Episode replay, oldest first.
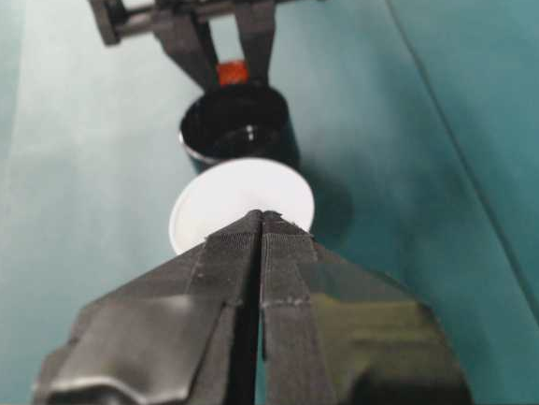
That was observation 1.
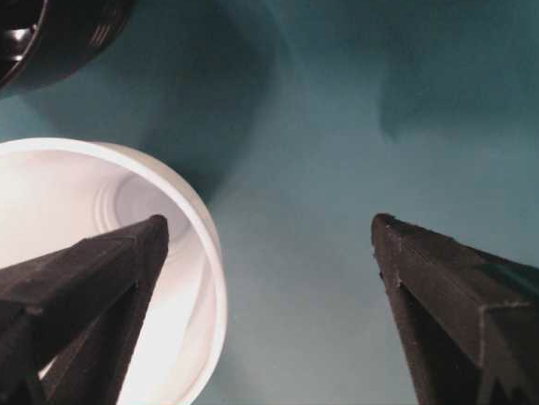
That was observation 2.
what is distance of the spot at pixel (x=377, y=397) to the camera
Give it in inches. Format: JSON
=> {"estimate_in": 8.9}
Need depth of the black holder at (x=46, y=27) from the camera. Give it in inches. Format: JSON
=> {"estimate_in": 5.2}
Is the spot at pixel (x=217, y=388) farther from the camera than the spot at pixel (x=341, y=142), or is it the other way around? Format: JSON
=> {"estimate": "spot at pixel (x=217, y=388)"}
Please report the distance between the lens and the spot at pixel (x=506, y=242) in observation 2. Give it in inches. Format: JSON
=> {"estimate_in": 7.9}
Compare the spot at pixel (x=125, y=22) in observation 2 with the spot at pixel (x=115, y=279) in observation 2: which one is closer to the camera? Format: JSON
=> {"estimate": "spot at pixel (x=115, y=279) in observation 2"}
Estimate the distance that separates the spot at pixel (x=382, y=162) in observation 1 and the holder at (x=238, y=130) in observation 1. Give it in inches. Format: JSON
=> {"estimate_in": 4.2}
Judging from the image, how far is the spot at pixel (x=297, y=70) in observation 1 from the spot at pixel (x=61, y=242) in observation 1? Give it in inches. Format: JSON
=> {"estimate_in": 9.0}
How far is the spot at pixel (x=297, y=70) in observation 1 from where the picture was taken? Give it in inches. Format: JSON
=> {"estimate_in": 19.1}
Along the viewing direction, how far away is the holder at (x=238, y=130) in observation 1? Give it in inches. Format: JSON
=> {"estimate_in": 16.9}
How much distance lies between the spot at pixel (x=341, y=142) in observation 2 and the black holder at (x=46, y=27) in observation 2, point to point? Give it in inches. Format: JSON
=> {"estimate_in": 3.9}
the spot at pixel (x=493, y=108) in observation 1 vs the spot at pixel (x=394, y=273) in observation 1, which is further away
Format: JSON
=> {"estimate": "spot at pixel (x=493, y=108) in observation 1"}
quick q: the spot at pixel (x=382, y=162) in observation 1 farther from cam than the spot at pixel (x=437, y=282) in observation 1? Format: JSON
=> {"estimate": true}
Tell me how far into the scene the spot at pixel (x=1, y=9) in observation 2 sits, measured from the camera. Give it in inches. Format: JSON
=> {"estimate_in": 7.5}
